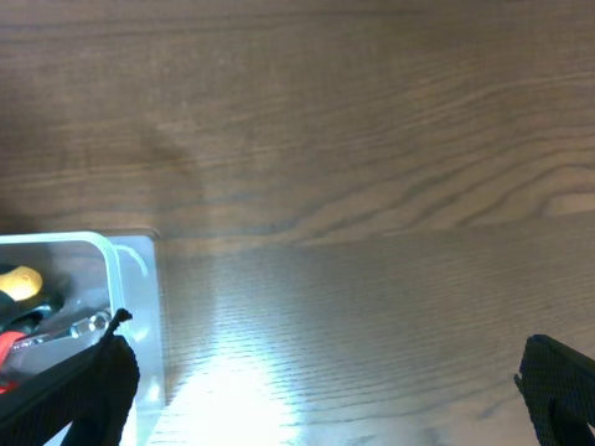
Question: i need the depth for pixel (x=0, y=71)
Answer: approx. 354 mm

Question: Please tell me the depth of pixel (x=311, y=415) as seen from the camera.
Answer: approx. 362 mm

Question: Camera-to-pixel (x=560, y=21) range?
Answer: approx. 335 mm

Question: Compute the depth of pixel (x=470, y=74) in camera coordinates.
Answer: approx. 341 mm

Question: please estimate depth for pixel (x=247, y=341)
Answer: approx. 361 mm

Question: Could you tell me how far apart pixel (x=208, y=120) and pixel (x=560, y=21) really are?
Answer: approx. 321 mm

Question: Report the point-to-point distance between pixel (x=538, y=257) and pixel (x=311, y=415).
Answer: approx. 250 mm

